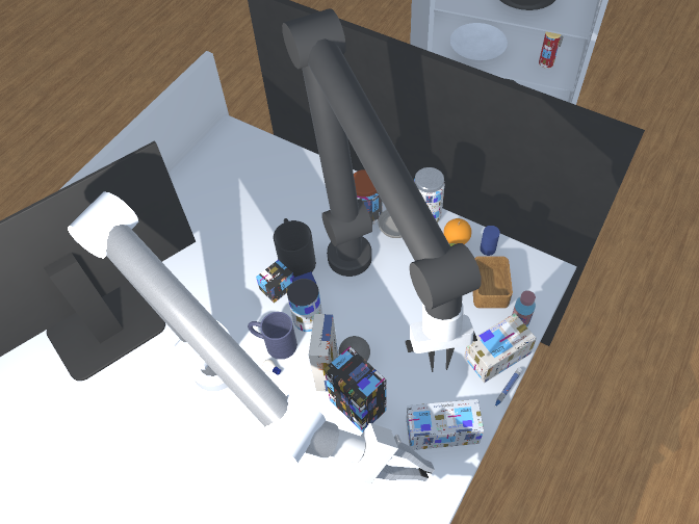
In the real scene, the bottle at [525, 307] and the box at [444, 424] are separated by 1.0 ft, point to point.
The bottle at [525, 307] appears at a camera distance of 4.7 ft.
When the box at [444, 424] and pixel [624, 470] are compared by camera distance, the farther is pixel [624, 470].
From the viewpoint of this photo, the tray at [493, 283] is 5.1 ft away.
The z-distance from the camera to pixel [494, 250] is 5.2 ft.
